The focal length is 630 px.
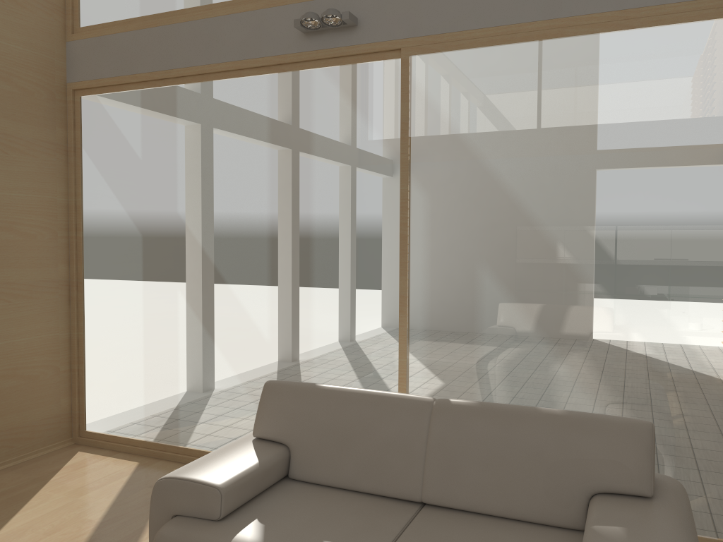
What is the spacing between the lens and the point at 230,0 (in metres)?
4.06

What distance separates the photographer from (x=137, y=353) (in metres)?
4.50

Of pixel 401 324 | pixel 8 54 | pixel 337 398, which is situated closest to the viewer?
pixel 337 398

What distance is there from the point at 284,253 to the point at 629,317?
2048 mm

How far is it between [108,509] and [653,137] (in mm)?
3561

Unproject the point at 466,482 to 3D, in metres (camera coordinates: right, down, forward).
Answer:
(0.43, 0.87, 2.58)

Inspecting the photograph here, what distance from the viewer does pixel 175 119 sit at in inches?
168

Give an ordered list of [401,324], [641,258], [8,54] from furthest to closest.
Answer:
[8,54]
[401,324]
[641,258]

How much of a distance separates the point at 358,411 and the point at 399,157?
60.8 inches

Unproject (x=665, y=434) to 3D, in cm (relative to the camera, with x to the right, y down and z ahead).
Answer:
(151, 81, 312)

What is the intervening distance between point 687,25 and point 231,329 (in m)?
3.11

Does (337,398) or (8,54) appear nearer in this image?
(337,398)

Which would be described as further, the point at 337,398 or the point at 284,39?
the point at 284,39

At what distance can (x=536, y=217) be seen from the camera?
3.33 meters

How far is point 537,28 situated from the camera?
10.8ft

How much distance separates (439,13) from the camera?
137 inches

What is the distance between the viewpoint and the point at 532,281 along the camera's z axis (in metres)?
3.35

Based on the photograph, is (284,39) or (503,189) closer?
(503,189)

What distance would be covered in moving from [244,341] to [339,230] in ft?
3.30

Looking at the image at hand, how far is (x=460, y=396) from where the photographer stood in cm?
353

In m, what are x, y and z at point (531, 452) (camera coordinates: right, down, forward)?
(0.68, 0.73, 2.52)

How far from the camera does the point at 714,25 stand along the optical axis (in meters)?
2.97

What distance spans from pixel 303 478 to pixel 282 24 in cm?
269
